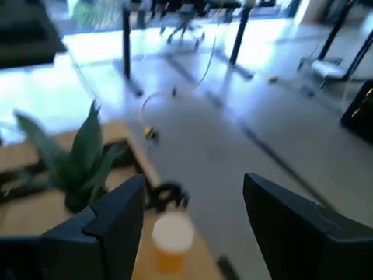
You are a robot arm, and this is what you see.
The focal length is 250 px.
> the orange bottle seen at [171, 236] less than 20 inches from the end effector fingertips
yes
